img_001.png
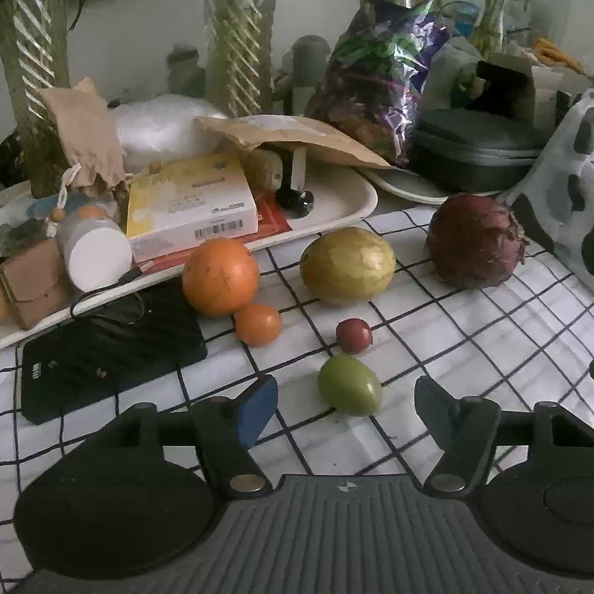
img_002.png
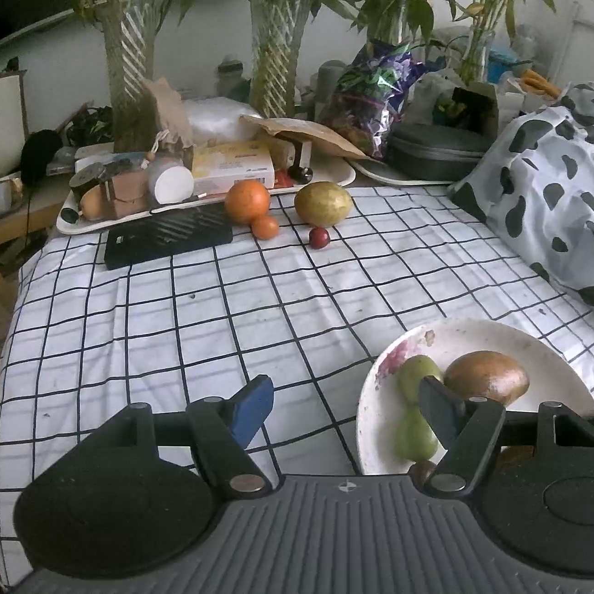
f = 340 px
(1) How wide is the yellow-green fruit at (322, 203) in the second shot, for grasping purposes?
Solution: The width across the yellow-green fruit at (322, 203) in the second shot works out to 60 mm.
